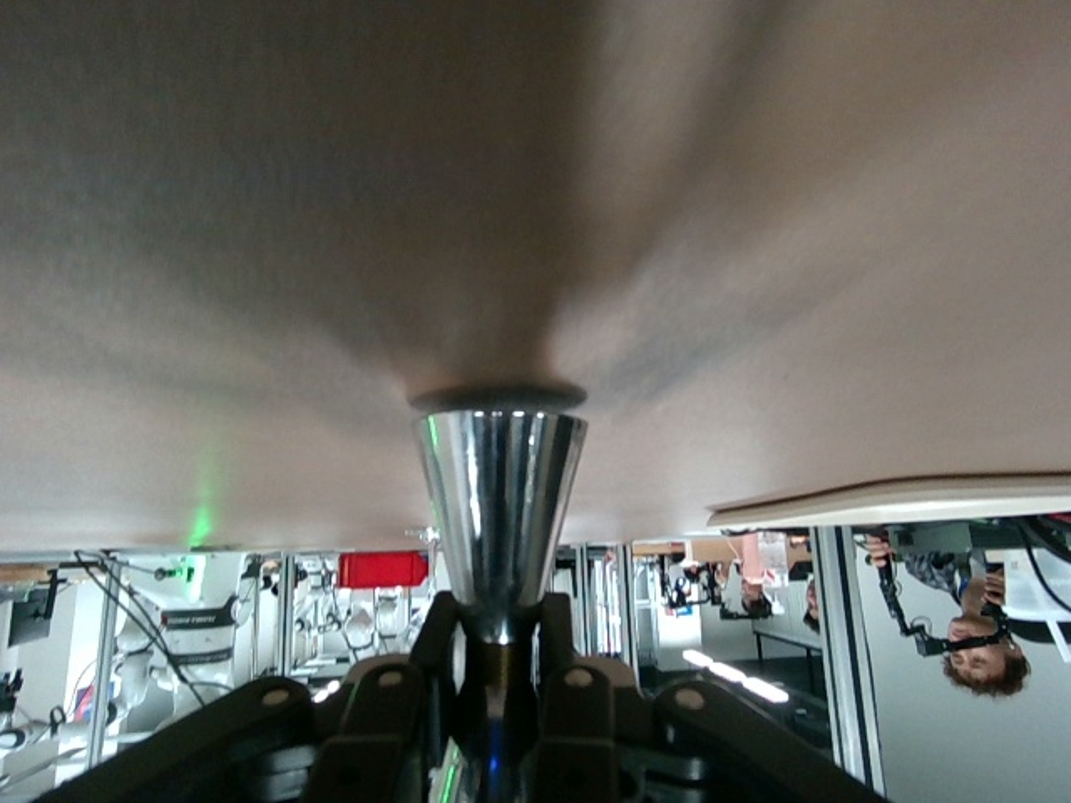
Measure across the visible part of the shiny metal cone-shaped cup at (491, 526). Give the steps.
True size ~ 4.9 cm
Endpoints: (481, 639), (502, 411)
Size in pixels = sqrt((502 - 481)**2 + (639 - 411)**2) = 229 px
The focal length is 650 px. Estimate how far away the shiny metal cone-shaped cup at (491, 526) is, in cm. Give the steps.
Depth = focal length * true size / size in pixels = 650 * 4.9 / 229 = 13.9 cm
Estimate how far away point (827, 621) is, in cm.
81.4
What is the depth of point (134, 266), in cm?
7.7
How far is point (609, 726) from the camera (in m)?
0.101
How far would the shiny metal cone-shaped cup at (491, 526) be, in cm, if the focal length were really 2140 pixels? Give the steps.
Depth = focal length * true size / size in pixels = 2140 * 4.9 / 229 = 45.8 cm
